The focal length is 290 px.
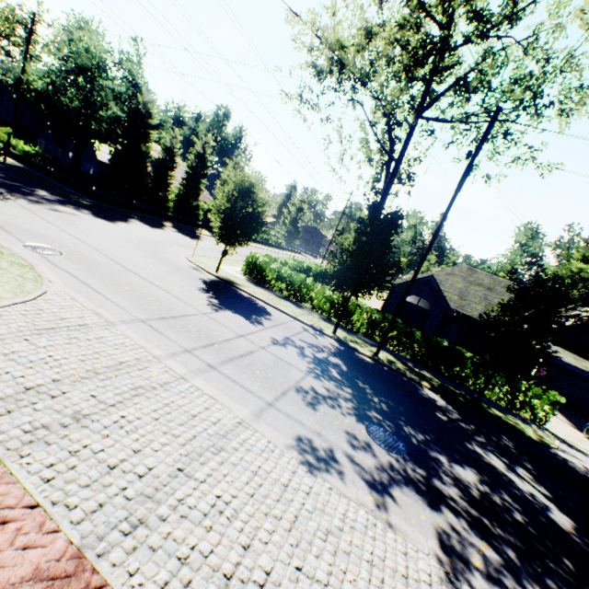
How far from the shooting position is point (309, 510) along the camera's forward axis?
15.6ft

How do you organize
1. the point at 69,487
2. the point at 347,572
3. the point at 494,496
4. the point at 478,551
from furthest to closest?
the point at 494,496 > the point at 478,551 > the point at 347,572 > the point at 69,487

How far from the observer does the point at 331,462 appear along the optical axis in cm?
609

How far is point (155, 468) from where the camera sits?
173 inches

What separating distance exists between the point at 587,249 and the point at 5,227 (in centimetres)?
6924

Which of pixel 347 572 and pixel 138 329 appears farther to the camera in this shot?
pixel 138 329

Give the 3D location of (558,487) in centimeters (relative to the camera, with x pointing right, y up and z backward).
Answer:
(820, -600, -916)

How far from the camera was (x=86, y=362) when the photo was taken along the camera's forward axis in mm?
5934

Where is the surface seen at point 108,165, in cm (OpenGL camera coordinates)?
(-2478, 1719, -3916)

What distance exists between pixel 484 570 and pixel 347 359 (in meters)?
7.97

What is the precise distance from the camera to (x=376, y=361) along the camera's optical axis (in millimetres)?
14055

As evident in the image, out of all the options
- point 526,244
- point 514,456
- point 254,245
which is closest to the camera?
point 514,456

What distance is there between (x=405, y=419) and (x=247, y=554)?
702cm

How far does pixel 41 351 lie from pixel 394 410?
950 centimetres

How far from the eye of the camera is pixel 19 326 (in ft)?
20.3

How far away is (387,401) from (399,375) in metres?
3.84

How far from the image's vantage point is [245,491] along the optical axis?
458 centimetres

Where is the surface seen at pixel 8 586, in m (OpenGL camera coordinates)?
(-2.61, -2.67, -2.69)

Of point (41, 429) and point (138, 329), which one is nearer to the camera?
point (41, 429)

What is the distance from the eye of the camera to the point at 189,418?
18.3ft

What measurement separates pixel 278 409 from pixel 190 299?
22.0 feet

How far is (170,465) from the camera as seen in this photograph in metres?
4.53

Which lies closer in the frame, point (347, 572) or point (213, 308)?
point (347, 572)
